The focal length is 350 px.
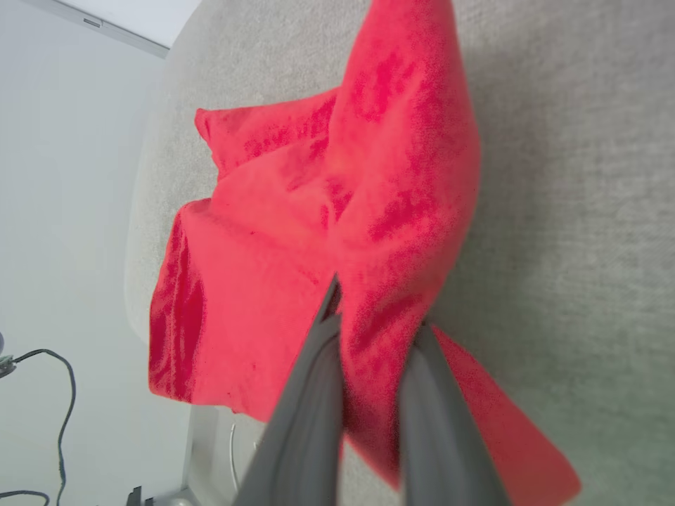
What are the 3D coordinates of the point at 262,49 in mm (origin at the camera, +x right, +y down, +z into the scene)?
(-54, -148, 250)

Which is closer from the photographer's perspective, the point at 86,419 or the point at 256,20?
the point at 256,20

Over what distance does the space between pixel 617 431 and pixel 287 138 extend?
17.7 centimetres

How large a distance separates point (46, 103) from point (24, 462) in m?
0.79

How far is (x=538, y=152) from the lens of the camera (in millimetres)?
101

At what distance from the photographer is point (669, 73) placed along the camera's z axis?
78 millimetres

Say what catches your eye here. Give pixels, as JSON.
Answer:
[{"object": "garment", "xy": [338, 211]}, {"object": "thin black cable", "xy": [73, 386]}]

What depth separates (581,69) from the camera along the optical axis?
0.09m

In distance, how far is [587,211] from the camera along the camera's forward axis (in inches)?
3.60

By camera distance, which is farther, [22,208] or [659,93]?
[22,208]

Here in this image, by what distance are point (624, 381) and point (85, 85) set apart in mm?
1126

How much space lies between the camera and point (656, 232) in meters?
0.08

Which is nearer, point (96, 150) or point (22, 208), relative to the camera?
point (22, 208)

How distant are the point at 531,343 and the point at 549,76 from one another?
84 millimetres

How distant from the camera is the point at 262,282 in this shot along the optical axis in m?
0.16

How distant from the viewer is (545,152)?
10.0cm

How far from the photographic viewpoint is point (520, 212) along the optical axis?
0.345 feet

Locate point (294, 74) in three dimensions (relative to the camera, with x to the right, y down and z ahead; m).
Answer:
(-0.026, -0.110, 0.210)
